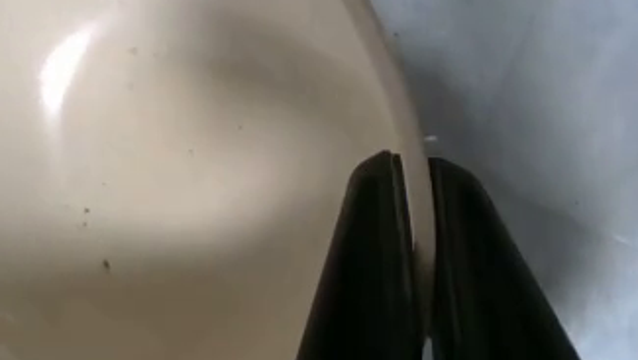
[INFO] estimated 3D distance, pixel (603, 67) to pixel (633, 207): 14 centimeters
[INFO] depth to pixel (503, 128): 66 centimeters
[INFO] camera depth of pixel (550, 225): 66 centimeters
[INFO] distance from camera to pixel (633, 207): 63 centimeters
[INFO] pixel (574, 140) camera depth: 64 centimeters
